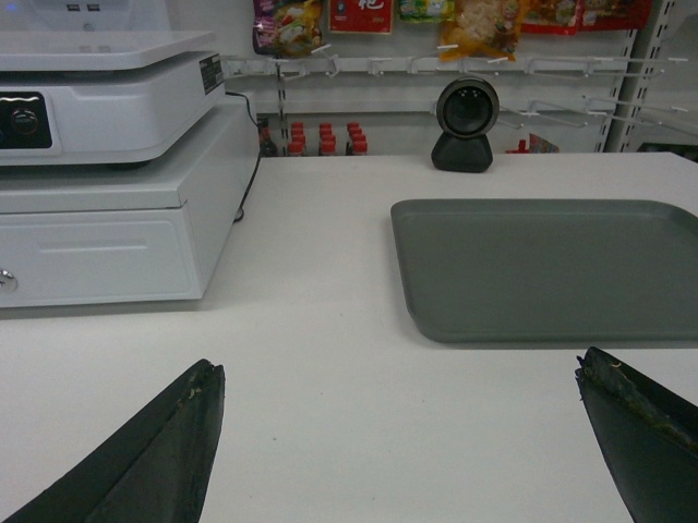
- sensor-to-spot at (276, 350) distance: 33.1cm
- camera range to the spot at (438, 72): 111.8cm
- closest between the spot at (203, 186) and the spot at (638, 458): the spot at (638, 458)
